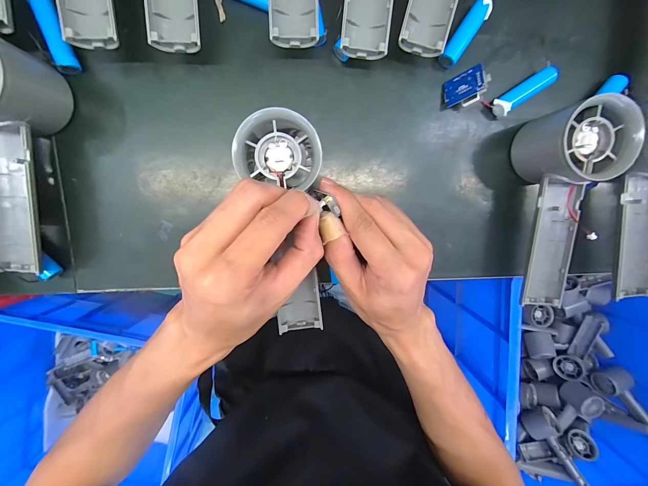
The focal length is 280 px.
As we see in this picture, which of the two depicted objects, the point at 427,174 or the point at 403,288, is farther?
the point at 427,174

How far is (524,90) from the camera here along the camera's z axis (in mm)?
230

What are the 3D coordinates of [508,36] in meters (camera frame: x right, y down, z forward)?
(0.152, -0.171, 0.235)

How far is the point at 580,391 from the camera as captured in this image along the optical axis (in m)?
0.636

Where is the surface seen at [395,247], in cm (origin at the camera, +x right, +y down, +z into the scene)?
(4.8, 0.3, 19.0)

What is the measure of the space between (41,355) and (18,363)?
0.187 ft

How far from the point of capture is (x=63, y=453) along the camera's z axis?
0.758 feet

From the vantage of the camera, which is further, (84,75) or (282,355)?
(282,355)

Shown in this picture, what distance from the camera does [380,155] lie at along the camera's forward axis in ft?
0.807

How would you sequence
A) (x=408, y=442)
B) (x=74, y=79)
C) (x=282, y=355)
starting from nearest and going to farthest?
1. (x=74, y=79)
2. (x=408, y=442)
3. (x=282, y=355)

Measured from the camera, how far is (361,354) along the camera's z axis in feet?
1.149

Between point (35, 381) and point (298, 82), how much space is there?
1.104 meters

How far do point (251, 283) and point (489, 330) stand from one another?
0.438m

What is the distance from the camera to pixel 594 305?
0.706 metres

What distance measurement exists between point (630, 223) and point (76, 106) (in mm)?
463

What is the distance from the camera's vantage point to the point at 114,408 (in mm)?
220

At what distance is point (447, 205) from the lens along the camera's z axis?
253 mm

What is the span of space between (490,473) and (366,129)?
0.340 metres

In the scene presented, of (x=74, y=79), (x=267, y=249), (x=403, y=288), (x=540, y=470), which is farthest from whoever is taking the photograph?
(x=540, y=470)

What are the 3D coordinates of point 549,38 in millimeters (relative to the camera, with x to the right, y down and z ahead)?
(188, -170, 236)

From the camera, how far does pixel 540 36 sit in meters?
0.236

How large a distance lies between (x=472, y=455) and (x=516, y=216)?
0.229 meters

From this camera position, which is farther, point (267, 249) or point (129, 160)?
point (129, 160)
